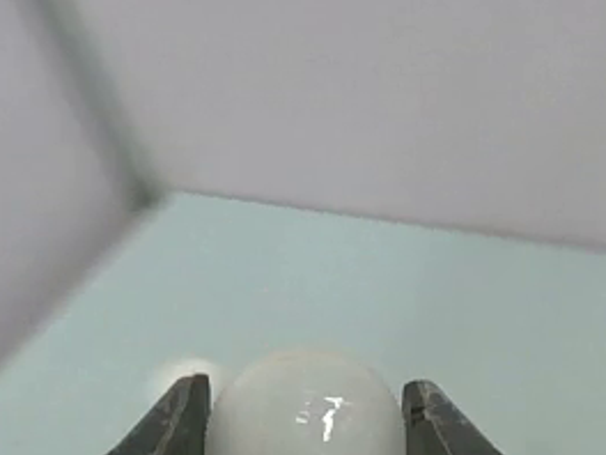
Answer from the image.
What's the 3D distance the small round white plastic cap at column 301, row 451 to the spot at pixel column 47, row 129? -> The distance is about 96 centimetres.
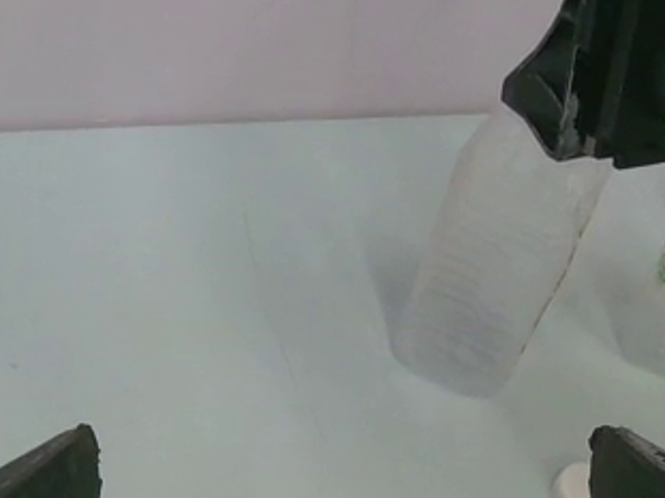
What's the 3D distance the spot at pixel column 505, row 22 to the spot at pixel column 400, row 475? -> The distance is about 42 centimetres.
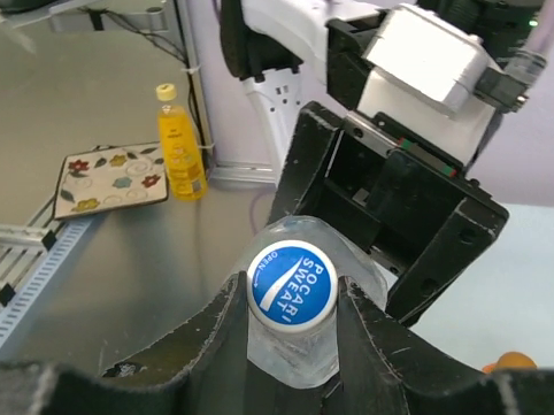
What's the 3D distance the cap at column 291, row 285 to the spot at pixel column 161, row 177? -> The distance is about 83 centimetres.
